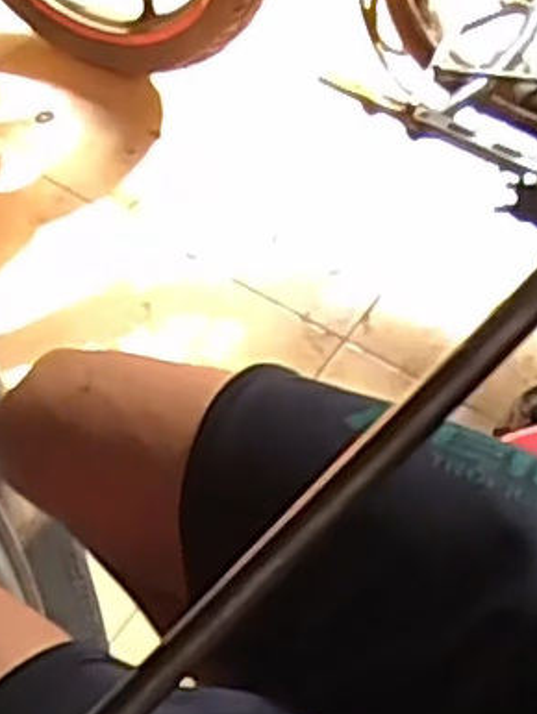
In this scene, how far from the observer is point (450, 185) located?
4.381 ft

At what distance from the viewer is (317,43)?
1.324 m

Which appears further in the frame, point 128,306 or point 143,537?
point 128,306

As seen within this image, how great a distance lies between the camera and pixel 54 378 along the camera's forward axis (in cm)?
58.6

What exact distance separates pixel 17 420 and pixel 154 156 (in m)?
0.814

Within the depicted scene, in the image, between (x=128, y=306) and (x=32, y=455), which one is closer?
(x=32, y=455)

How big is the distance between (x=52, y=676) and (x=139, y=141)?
0.973 metres

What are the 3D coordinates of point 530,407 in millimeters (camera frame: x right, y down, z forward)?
(254, 47, 1144)

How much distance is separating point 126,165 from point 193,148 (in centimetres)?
8.6

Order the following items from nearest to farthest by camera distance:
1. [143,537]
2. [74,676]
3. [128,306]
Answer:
[74,676], [143,537], [128,306]

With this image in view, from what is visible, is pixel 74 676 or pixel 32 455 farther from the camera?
pixel 32 455

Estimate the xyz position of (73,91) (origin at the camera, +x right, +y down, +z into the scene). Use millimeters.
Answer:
(-248, -337, 1385)

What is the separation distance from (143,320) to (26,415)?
59.3cm

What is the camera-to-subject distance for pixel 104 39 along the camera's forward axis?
1384 millimetres

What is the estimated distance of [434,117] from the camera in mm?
1032

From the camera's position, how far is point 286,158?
1.338 meters

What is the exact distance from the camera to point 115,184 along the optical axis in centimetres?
131.5

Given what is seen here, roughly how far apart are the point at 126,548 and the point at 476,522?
187 mm

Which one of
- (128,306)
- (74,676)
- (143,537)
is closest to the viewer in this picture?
(74,676)

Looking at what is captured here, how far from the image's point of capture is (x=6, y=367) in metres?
1.121

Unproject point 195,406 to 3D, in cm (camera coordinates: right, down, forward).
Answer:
(-3.6, 2.3, 54.3)

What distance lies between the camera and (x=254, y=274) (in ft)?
4.318

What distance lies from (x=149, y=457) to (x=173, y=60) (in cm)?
89.9
